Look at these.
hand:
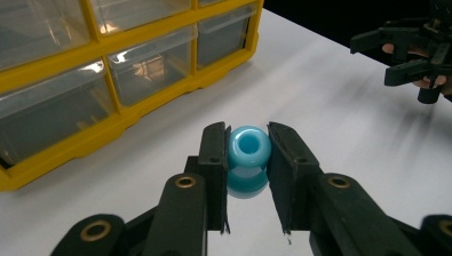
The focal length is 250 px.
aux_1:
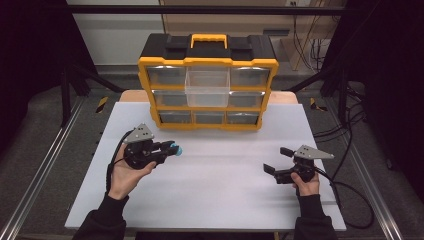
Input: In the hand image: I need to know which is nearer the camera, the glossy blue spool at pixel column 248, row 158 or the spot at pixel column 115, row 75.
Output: glossy blue spool at pixel column 248, row 158
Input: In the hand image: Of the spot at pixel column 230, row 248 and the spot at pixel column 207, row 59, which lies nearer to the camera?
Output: spot at pixel column 230, row 248
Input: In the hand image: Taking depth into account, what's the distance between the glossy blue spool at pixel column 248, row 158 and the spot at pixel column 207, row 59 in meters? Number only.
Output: 0.303
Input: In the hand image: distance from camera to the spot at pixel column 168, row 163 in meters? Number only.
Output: 0.288
